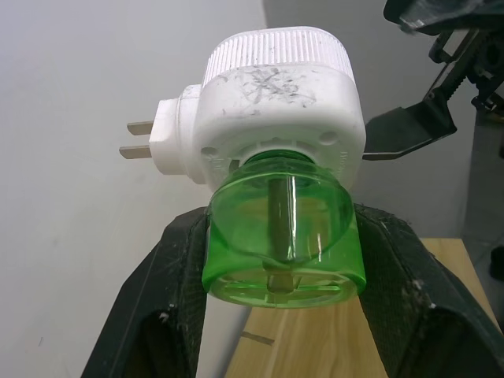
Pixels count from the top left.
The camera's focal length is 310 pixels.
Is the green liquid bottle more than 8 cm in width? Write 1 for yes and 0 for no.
0
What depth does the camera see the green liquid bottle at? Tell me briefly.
The depth of the green liquid bottle is 6.6 cm.
